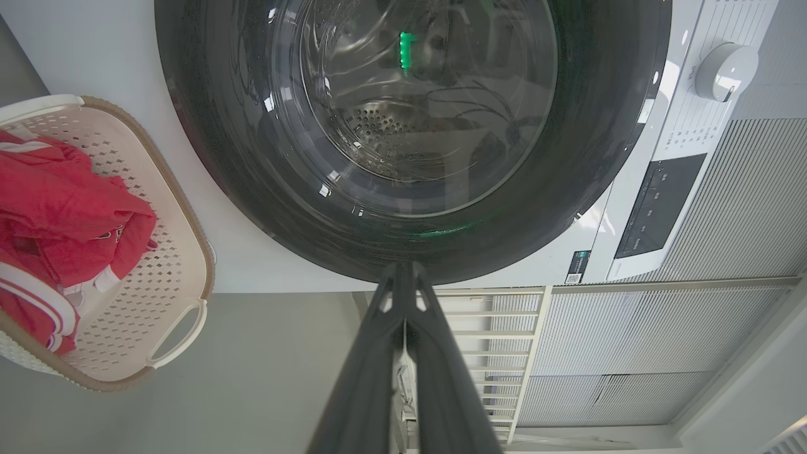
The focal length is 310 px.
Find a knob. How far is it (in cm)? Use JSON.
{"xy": [725, 69], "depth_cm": 32.8}
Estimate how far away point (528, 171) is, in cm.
36.8
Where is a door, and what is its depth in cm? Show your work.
Location: (251, 190)
Edges: (190, 141), (635, 141)
Size in pixels = 635 − 190 = 445 px
Physical size ≈ 49.5 cm
Depth = focal length × physical size ÷ size in pixels = 310 × 49.5 ÷ 445 = 34.5 cm
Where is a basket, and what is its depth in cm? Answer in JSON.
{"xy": [183, 277], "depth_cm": 47.5}
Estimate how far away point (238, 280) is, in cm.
54.3
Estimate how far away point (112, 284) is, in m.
0.384
